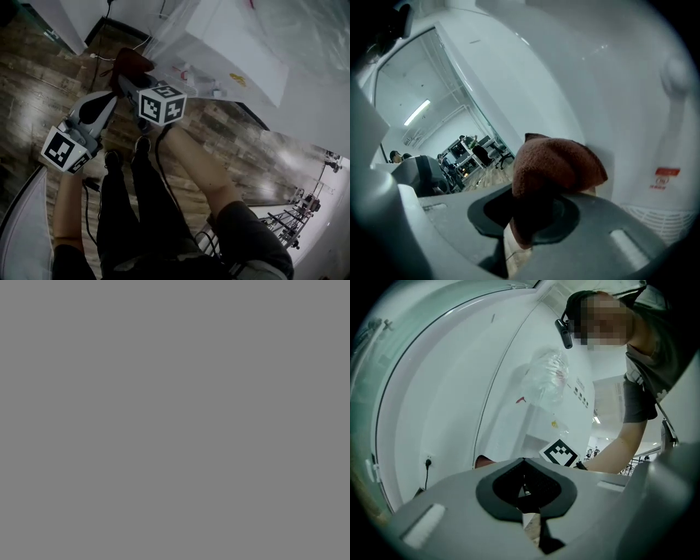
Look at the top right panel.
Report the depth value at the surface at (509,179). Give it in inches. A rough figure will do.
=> Approximately 54 inches.
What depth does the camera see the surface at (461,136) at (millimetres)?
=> Approximately 2946 millimetres.
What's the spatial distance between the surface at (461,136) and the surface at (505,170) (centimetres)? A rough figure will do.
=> Approximately 265 centimetres.
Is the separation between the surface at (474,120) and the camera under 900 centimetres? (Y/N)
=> Y.
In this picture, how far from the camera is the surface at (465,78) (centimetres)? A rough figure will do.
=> Approximately 35 centimetres.
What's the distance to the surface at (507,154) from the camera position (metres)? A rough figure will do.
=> Approximately 2.22 metres.
